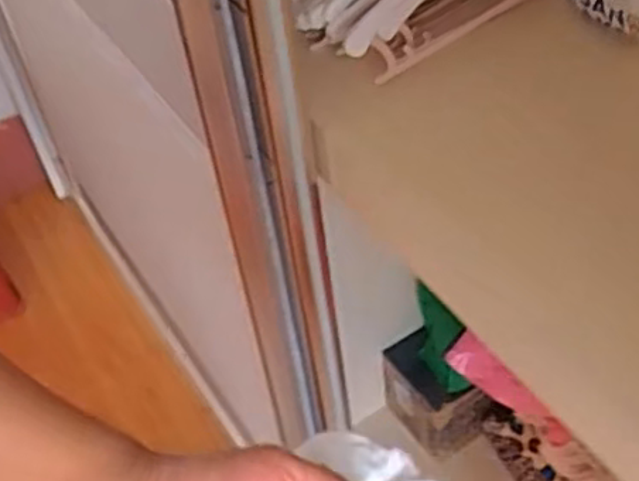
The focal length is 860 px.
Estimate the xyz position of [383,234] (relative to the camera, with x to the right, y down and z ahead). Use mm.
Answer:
(59, -6, 783)

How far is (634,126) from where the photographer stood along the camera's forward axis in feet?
2.394

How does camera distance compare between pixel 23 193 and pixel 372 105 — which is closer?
pixel 372 105

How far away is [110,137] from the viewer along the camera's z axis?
1809mm

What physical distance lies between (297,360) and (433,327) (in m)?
0.402

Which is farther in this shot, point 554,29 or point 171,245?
point 171,245

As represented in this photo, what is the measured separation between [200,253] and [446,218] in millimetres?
1215

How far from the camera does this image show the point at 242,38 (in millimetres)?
712

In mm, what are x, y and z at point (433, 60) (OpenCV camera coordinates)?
(107, -171, 795)

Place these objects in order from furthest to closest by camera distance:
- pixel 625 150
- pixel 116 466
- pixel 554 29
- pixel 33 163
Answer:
pixel 33 163 → pixel 554 29 → pixel 625 150 → pixel 116 466

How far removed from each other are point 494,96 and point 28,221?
154.3 centimetres

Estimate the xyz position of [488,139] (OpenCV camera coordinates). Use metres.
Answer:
(0.153, -0.092, 0.762)

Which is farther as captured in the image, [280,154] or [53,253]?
[53,253]

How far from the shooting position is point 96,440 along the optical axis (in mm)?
422

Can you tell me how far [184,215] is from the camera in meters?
1.871

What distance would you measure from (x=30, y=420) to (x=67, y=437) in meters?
0.018

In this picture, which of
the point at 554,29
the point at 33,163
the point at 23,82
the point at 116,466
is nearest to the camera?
the point at 116,466

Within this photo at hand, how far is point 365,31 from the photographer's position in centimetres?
74.0

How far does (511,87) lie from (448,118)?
6.8 cm

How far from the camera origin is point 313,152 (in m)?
0.774

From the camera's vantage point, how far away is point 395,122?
0.779m

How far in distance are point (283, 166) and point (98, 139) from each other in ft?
3.631

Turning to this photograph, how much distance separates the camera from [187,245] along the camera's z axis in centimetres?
189.2
